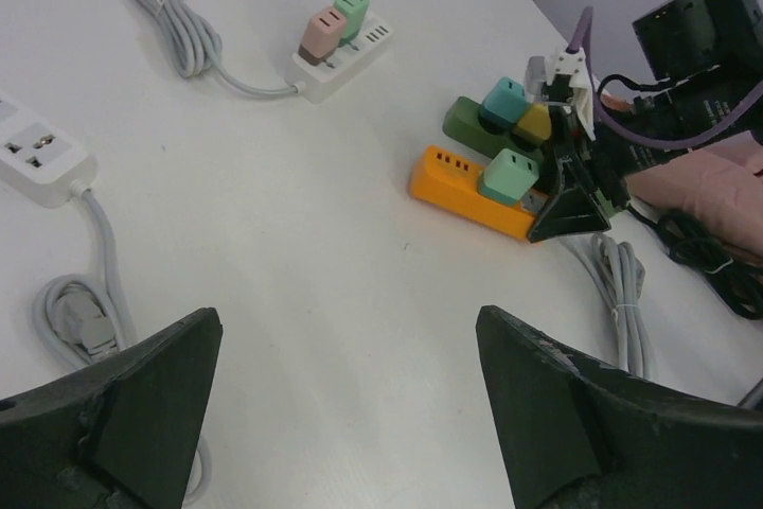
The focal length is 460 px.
### After a vertical cut through the gripper's center, which piece, right or left, should I keep to hold on to the orange plastic power strip?
[A] right
[B] left
[A]

### Tapping the orange plastic power strip on its right side as the camera sees it: will that move the orange plastic power strip away from the plug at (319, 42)?
[A] yes
[B] no
[B]

